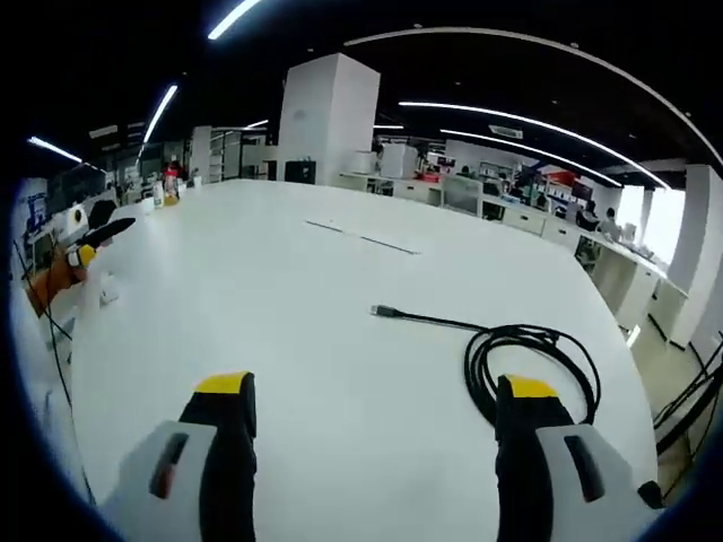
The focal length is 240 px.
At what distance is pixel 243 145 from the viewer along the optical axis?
192.62 inches

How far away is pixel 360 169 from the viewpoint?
9.432 ft

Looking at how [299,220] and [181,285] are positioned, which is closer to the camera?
[181,285]

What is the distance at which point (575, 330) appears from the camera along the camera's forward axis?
263 mm

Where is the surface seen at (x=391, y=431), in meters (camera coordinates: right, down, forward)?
(0.012, 0.111, 0.144)

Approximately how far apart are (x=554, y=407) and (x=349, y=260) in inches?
14.35

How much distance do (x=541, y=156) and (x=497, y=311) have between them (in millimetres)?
6396

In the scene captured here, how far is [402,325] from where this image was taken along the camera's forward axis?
25.7 cm

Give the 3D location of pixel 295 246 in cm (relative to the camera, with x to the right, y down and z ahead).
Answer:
(-14.9, -5.5, 43.0)

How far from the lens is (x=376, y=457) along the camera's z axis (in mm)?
124

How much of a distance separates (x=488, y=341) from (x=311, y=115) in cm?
353.7

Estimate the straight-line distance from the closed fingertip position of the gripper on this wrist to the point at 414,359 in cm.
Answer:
9.1

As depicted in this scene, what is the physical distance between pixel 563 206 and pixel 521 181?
134.6 centimetres

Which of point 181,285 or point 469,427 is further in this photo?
point 181,285

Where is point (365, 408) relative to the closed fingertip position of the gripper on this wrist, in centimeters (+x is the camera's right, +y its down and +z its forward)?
(-1.8, 4.5, 3.3)

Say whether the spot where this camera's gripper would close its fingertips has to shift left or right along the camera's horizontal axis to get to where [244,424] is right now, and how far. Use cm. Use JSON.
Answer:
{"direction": "left", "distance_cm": 5.9}

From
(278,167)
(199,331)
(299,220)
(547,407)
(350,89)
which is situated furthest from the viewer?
(278,167)

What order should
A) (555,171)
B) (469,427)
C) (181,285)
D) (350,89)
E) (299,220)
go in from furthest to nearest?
1. (555,171)
2. (350,89)
3. (299,220)
4. (181,285)
5. (469,427)

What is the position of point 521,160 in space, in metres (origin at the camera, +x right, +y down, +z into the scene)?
(3.601, -2.825, 4.561)

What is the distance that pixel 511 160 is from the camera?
183.48 inches

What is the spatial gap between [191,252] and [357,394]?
1.384ft

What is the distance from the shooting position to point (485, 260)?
476mm

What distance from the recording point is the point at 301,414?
14.7 centimetres

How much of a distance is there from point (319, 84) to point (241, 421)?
371.1cm

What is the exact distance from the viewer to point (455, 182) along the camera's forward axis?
1.916 meters

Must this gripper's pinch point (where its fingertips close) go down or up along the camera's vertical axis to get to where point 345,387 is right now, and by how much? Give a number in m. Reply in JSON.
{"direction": "down", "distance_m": 0.035}

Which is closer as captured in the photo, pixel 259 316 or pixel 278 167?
pixel 259 316
